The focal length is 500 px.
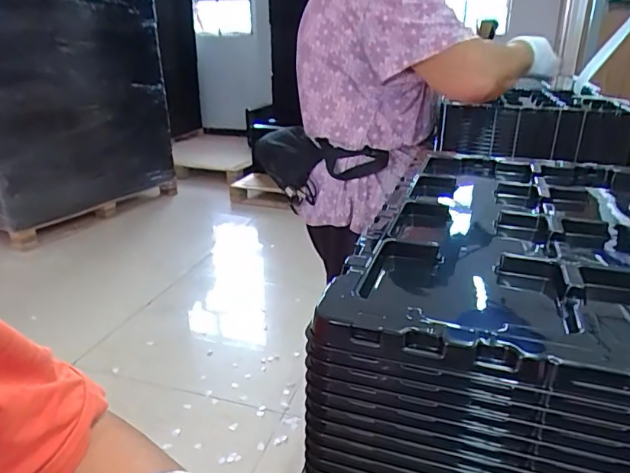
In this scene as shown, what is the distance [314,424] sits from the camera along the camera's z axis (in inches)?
10.75

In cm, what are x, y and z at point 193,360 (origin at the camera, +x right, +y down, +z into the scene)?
(-46.5, 47.4, 191.8)

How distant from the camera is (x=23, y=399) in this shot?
0.856 ft

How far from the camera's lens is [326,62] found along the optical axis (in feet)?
3.35

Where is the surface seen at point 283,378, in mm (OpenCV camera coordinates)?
(-114, 511, 1800)

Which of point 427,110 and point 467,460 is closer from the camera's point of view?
point 467,460

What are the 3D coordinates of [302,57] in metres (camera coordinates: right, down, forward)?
(-0.026, -0.373, 1.044)

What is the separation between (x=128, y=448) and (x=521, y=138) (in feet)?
3.15

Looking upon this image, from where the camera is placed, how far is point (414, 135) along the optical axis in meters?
1.03

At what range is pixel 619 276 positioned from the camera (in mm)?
268

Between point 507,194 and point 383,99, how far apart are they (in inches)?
23.01

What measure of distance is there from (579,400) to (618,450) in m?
0.03

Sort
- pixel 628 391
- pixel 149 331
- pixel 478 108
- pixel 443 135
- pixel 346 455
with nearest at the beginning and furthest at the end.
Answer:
pixel 628 391
pixel 346 455
pixel 478 108
pixel 443 135
pixel 149 331

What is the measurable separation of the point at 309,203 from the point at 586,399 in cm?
92.8

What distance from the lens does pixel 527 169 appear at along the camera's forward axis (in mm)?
494

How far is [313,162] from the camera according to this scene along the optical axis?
1.06 metres

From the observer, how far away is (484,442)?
21.1 centimetres

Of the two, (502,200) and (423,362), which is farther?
(502,200)

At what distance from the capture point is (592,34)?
235.6 centimetres

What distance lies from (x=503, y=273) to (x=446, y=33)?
0.74 meters

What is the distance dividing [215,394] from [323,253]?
33.06 inches

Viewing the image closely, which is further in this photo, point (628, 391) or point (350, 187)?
point (350, 187)

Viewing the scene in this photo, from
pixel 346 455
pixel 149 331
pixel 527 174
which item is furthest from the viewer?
pixel 149 331
